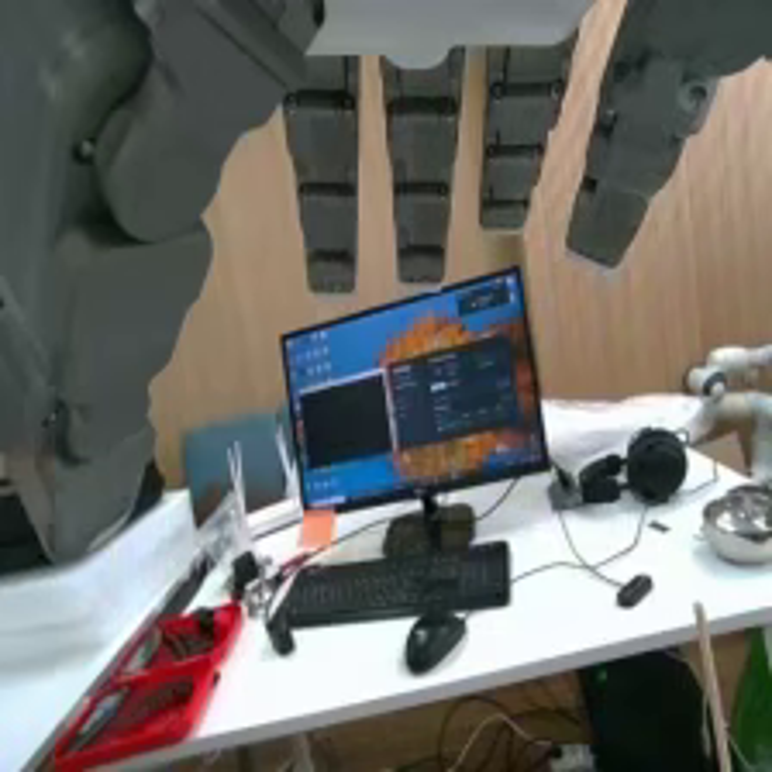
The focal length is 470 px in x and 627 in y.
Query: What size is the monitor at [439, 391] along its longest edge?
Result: Around 21.5 inches, longest side.
